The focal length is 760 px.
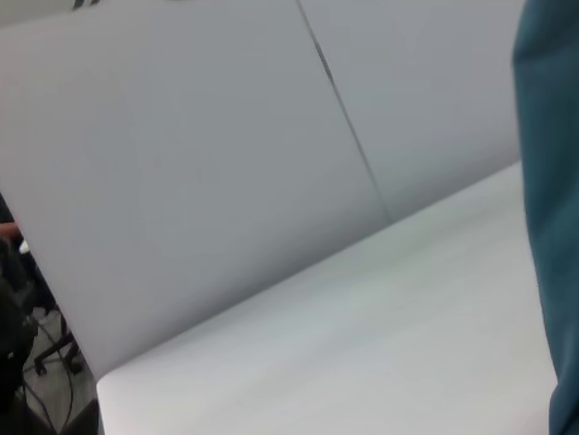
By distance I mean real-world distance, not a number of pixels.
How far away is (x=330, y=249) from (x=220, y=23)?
298 mm

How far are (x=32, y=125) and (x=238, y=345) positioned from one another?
330 mm

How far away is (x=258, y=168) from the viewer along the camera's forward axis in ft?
2.953

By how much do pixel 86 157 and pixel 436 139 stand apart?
425 millimetres

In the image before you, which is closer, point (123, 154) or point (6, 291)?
point (123, 154)

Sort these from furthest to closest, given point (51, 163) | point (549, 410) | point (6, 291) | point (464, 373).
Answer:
1. point (6, 291)
2. point (51, 163)
3. point (464, 373)
4. point (549, 410)

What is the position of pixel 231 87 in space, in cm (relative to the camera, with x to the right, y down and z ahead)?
(-6.7, -15.2, 88.8)

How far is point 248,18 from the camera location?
890mm

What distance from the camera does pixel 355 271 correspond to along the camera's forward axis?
76.9 cm

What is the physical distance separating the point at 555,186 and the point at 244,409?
0.987 ft

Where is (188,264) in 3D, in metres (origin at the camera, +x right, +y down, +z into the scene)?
(-0.114, 0.054, 0.868)

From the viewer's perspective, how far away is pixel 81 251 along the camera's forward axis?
2.700 feet

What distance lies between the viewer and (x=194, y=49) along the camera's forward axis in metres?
0.873

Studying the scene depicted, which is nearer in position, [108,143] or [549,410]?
[549,410]

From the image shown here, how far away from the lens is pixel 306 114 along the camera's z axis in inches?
35.99

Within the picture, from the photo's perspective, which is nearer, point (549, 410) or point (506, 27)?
point (549, 410)

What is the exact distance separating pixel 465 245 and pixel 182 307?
334 mm

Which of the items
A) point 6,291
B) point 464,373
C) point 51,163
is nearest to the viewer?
point 464,373

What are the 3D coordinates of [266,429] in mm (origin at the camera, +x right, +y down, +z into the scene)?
(-15, 137, 503)

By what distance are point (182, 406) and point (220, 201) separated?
0.322 m

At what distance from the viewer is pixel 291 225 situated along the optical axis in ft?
3.001

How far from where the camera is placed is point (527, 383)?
16.52 inches

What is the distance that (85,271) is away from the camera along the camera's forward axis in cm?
82.4
